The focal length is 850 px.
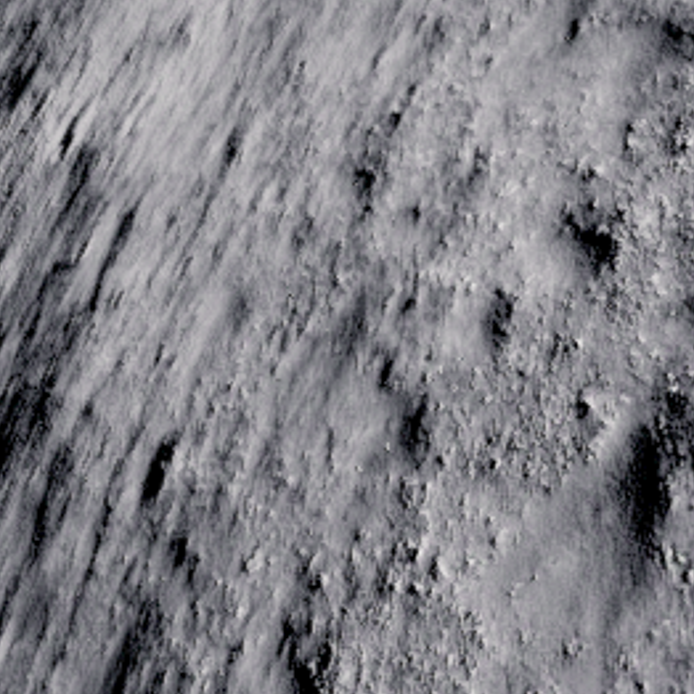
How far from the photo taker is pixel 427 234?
8.53 metres

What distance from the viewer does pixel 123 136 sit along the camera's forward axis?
18764 mm

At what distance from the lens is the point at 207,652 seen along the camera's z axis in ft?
25.3

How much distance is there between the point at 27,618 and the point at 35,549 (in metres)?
1.04

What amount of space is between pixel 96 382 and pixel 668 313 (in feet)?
30.0

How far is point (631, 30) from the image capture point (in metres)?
7.75

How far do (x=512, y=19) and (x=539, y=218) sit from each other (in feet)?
11.0

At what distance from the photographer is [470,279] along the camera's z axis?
763cm

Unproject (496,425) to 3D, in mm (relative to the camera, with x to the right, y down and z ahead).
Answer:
(1170, 607, 6400)

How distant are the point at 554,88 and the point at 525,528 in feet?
15.1

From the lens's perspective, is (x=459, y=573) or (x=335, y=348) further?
(x=335, y=348)

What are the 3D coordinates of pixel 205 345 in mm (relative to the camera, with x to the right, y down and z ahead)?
(-1586, 24, 10948)

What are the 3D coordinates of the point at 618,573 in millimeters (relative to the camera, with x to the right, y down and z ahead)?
(1665, 1396, 4902)

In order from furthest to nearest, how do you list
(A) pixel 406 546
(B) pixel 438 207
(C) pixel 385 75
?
(C) pixel 385 75
(B) pixel 438 207
(A) pixel 406 546

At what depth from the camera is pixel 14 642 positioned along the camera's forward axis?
10794mm

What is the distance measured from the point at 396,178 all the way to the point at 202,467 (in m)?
3.74

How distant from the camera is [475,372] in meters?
6.91

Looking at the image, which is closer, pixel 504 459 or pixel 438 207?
pixel 504 459

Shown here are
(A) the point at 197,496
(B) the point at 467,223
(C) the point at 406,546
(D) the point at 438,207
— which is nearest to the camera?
(C) the point at 406,546

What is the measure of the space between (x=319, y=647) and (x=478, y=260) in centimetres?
357

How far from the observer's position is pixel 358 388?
317 inches

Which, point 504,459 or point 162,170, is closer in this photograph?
point 504,459

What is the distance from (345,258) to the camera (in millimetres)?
9514
